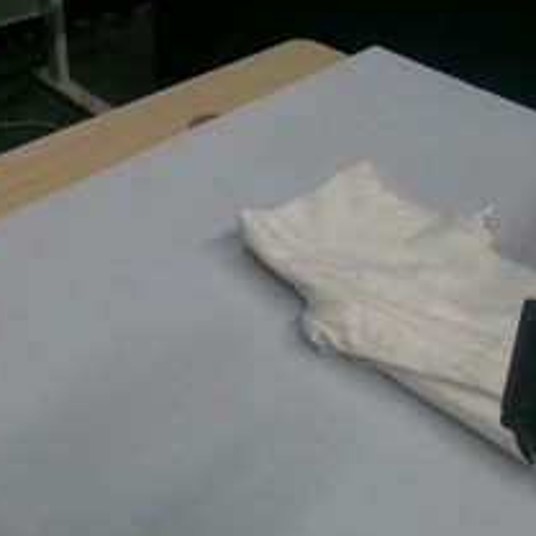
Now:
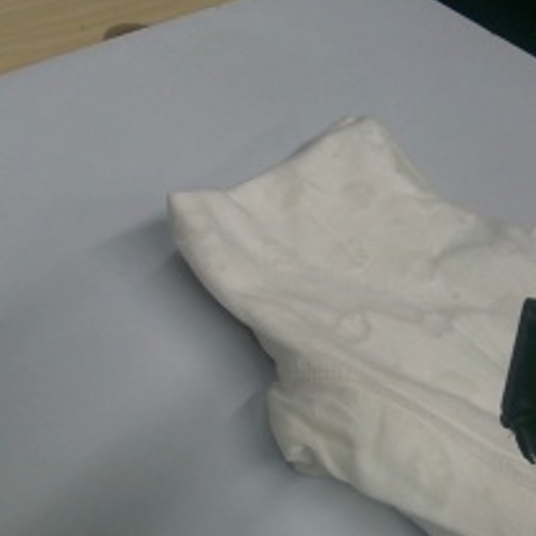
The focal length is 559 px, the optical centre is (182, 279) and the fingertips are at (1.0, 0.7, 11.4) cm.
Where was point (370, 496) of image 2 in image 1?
[357, 355]
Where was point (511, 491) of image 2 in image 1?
[438, 349]
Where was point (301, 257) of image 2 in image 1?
[320, 244]
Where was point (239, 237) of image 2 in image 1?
[281, 233]
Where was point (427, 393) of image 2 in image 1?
[394, 306]
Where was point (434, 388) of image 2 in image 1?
[399, 304]
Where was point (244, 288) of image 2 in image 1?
[283, 257]
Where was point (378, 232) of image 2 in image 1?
[371, 226]
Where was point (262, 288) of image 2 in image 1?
[295, 257]
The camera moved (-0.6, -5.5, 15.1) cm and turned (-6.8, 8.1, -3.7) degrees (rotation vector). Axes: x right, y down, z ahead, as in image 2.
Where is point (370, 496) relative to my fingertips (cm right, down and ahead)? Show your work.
Same point in image 1: (357, 355)
Lens distortion: small
With the camera's turn undone = (357, 355) rotated by (6.8, -8.1, 3.7) degrees = (269, 295)
Shift in y = 295 - 496 = -201 px
Pixels from centre = 295 - 279 = 16 px
Depth = (focal length · move down - pixels from centre · move ahead) / shift = (559 · (-5.5) - 16 · 15.1) / (-201) = (-3074.5 - 241.6) / (-201) = -3316.1 / (-201) = 16.5 cm
Right of the camera = (x - centre x) · depth / focal length = (370 - 182) · 16.5 / 559 = 5.5 cm
Down from the camera = (y - centre y) · depth / focal length = (496 - 279) · 16.5 / 559 = 6.4 cm
Offset = (right, down, depth) - fingertips = (5.5, 6.4, 16.5) - (1.0, 0.7, 11.4) = (4.5, 5.7, 5.1) cm
Would closing now pinch that exact spot? no
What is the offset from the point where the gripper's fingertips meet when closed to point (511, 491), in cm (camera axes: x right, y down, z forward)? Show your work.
Same point in image 1: (438, 349)
Lens distortion: small
With the camera's turn undone = (438, 349) rotated by (6.8, -8.1, 3.7) degrees = (343, 293)
Shift in y = 293 - 491 = -198 px
Pixels from centre = 293 - 279 = 14 px
Depth = (focal length · move down - pixels from centre · move ahead) / shift = (559 · (-5.5) - 14 · 15.1) / (-198) = (-3074.5 - 211.4) / (-198) = -3285.9 / (-198) = 16.6 cm
Right of the camera = (x - centre x) · depth / focal length = (511 - 182) · 16.6 / 559 = 9.8 cm
Down from the camera = (y - centre y) · depth / focal length = (491 - 279) · 16.6 / 559 = 6.3 cm
Offset = (right, down, depth) - fingertips = (9.8, 6.3, 16.6) - (1.0, 0.7, 11.4) = (8.8, 5.6, 5.2) cm
Would closing now pinch that exact spot? no
